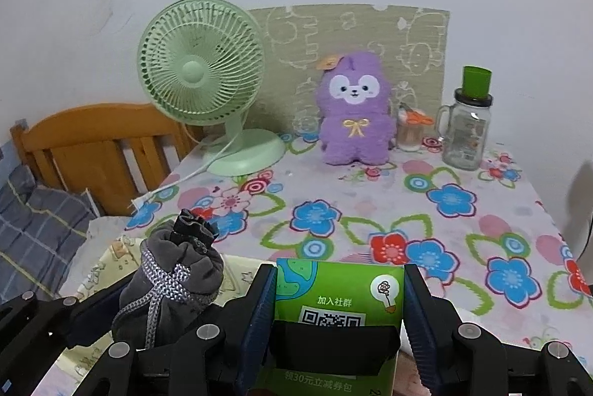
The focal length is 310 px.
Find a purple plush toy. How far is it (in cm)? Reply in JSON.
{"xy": [356, 111], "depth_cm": 53.2}
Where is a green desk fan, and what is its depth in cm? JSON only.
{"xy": [200, 75], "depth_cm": 39.7}
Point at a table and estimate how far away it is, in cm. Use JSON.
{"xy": [441, 221], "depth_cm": 43.4}
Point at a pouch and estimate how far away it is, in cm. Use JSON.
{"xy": [167, 281], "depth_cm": 10.1}
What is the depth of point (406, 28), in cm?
54.4
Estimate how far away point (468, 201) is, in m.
0.469
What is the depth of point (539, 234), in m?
0.398
